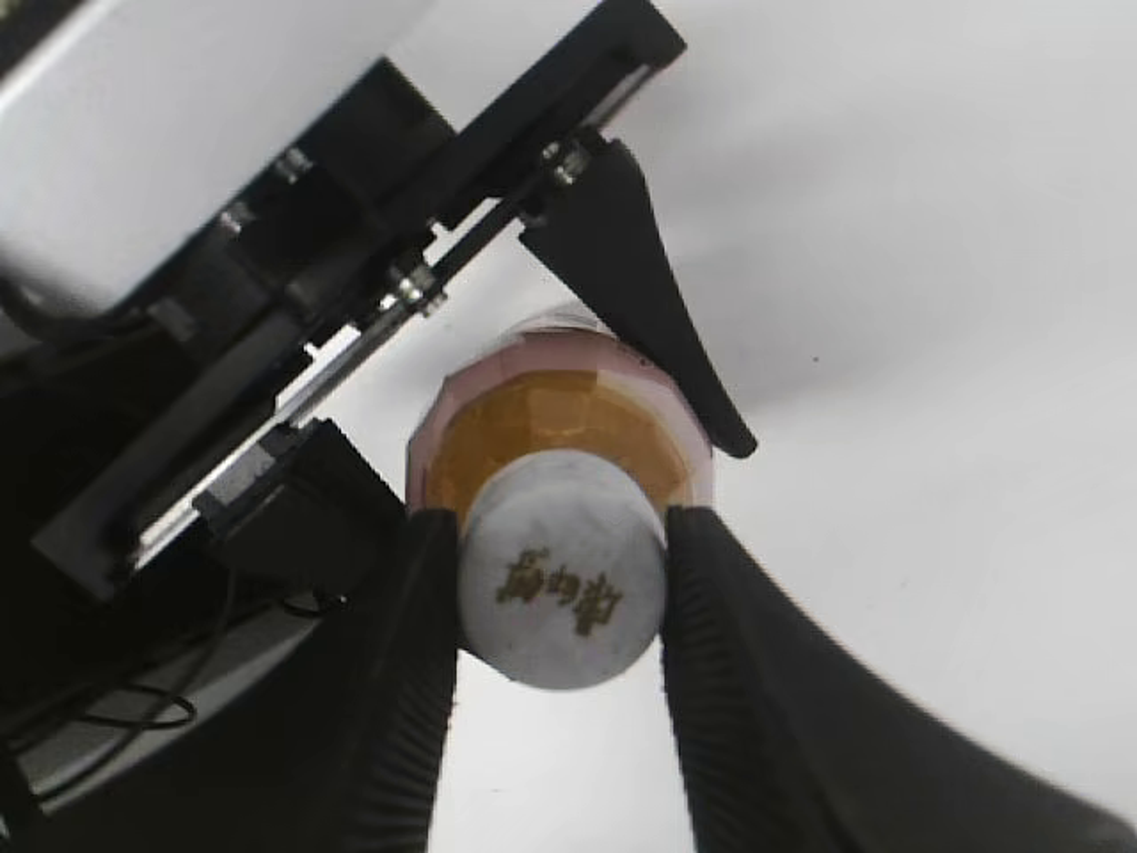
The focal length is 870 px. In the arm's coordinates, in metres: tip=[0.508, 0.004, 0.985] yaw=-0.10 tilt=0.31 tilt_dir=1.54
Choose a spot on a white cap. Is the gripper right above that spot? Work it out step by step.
White cap: pixel (564, 569)
Going straight down, the gripper lands at: (564, 576)
Gap right in the picture ≈ 0.000 m
Gap up in the picture ≈ 0.003 m
Picture right, in the arm's axes = (cos(yaw), sin(yaw)) = (cos(-0.10), sin(-0.10)) = (0.995, -0.100)
Picture up, in the arm's axes = (-sin(yaw), cos(yaw)) = (0.100, 0.995)
Move = gap right * picture right + gap up * picture up = 0.000 * (0.995, -0.100) + 0.003 * (0.100, 0.995) = (0.000, 0.003) m
New position = tip + move = (0.508, 0.004) + (0.000, 0.003) = (0.508, 0.007) m
Length of the move = sqrt(0.000^2 + 0.003^2) = 0.003 m
Lined up (within 0.02 m)? 0.003 < 0.02, so yes
